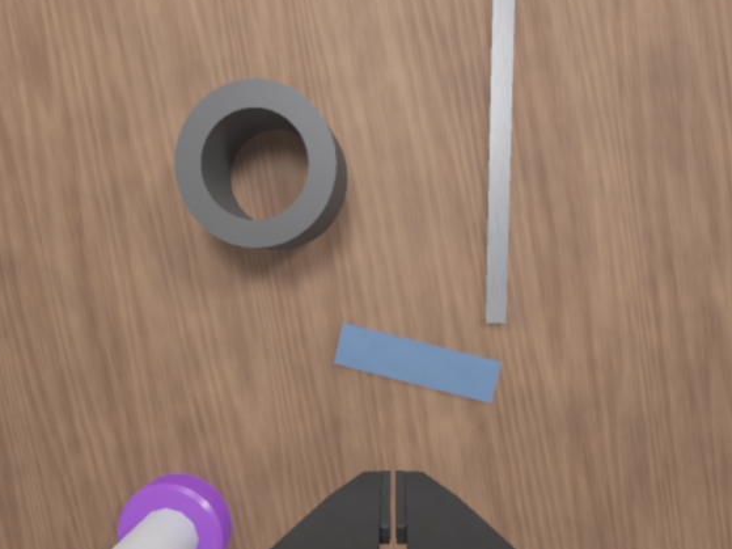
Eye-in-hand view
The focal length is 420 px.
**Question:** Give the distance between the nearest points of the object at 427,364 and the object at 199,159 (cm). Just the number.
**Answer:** 7.0

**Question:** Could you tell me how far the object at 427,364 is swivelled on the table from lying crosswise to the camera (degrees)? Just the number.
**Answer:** 13

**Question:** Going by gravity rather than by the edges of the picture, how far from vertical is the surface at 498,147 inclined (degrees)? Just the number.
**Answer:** 90

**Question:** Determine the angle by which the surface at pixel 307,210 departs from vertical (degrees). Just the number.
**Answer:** 90

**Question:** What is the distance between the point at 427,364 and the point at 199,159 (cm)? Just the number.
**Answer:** 22.5

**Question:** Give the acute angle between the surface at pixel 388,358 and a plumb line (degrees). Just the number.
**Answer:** 90

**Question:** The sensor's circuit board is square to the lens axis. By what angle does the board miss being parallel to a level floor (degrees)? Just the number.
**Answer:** 7

